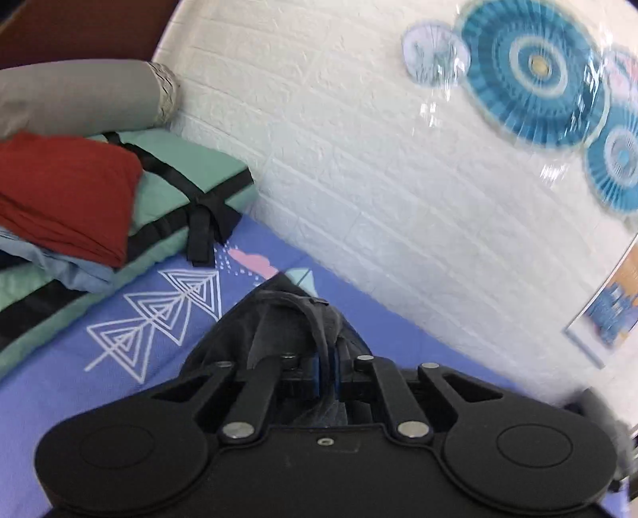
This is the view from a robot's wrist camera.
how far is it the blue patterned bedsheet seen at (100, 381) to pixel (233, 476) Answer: 24.7 centimeters
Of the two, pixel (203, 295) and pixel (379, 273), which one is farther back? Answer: Pixel (379, 273)
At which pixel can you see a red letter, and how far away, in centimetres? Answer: No red letter visible
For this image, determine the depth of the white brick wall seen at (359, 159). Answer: 48.0 centimeters
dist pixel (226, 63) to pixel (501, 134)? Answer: 53.0 centimeters
